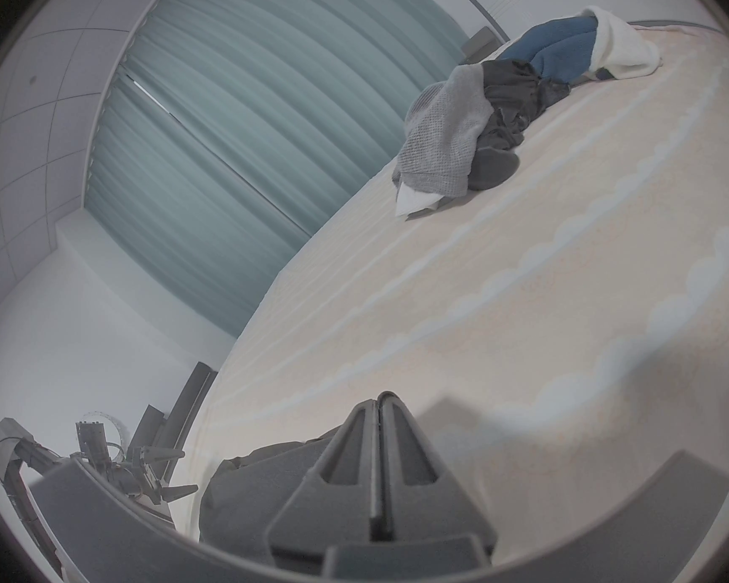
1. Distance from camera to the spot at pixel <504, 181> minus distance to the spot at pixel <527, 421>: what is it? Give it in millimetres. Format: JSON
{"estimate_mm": 110}
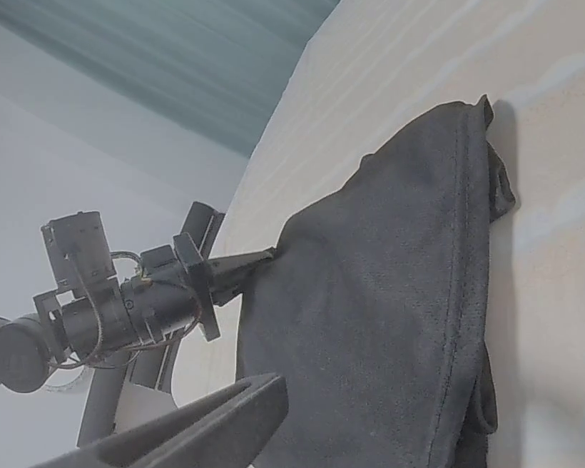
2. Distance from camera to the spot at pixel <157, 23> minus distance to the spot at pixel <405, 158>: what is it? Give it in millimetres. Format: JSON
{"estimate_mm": 1783}
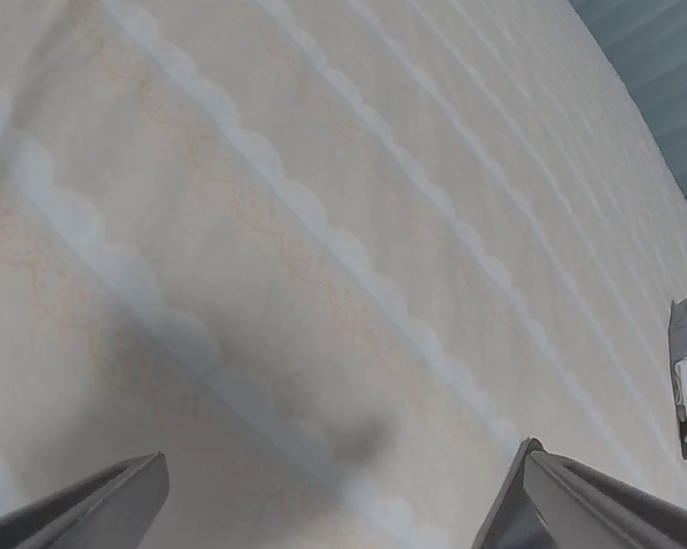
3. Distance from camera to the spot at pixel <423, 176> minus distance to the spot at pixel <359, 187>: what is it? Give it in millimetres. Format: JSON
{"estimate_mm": 31}
